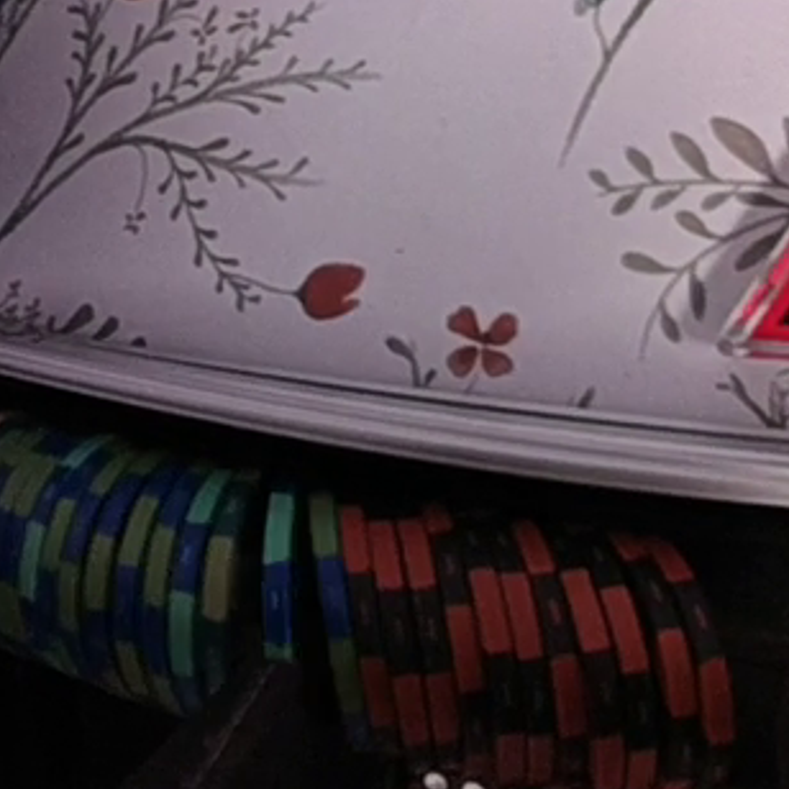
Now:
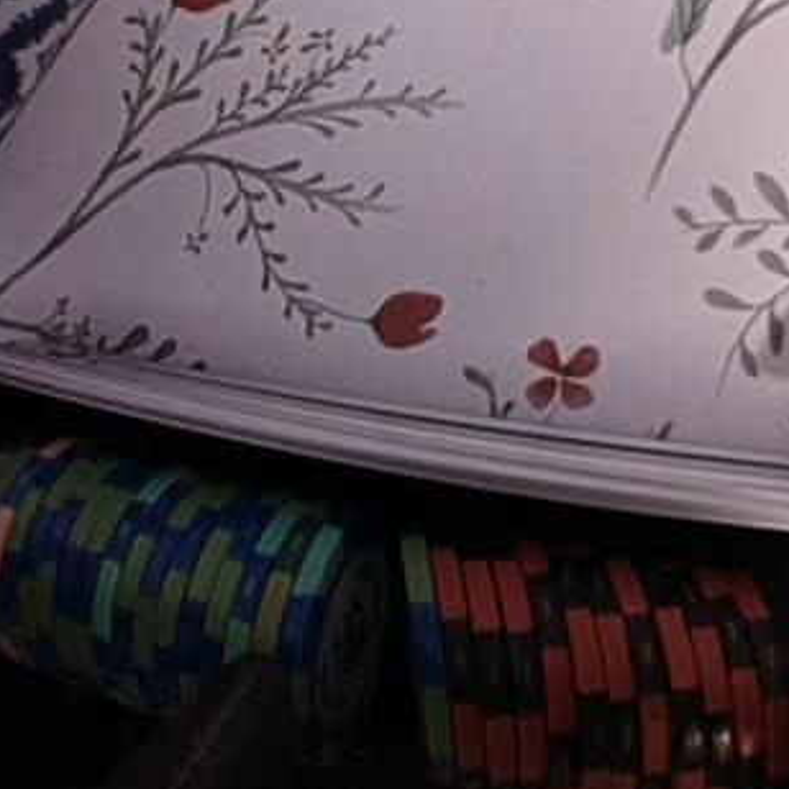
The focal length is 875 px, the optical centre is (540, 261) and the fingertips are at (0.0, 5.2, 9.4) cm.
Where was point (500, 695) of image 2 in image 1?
[406, 652]
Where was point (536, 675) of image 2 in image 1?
[441, 631]
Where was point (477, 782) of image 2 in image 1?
[393, 746]
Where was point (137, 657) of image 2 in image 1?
[61, 617]
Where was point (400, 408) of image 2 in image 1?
[327, 379]
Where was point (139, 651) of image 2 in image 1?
[63, 612]
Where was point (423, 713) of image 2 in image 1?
[327, 675]
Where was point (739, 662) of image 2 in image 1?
[664, 623]
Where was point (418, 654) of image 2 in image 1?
[326, 611]
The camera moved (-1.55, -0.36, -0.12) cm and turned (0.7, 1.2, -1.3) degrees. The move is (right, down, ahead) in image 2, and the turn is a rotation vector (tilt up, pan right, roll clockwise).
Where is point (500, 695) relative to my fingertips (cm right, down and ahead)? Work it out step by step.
Match in image 1: (406, 652)
Lens distortion: too large to triangulate
Depth by eye ≈ 9.2 cm
Right of the camera ≈ -0.5 cm
Down from the camera ≈ 5.0 cm
Offset = (right, down, depth) - fingertips = (-0.5, 5.0, 9.2) - (0.0, 5.2, 9.4) = (-0.5, -0.2, -0.2) cm
Would the fingertips close on that exact spot? yes
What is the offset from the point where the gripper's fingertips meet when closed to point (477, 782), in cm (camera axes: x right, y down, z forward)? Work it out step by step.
Match in image 1: (393, 746)
Lens distortion: too large to triangulate
Depth by eye ≈ 9.2 cm
Right of the camera ≈ -0.8 cm
Down from the camera ≈ 6.2 cm
Offset = (right, down, depth) - fingertips = (-0.8, 6.2, 9.2) - (0.0, 5.2, 9.4) = (-0.8, 1.0, -0.2) cm
Would the fingertips close on that exact spot? yes
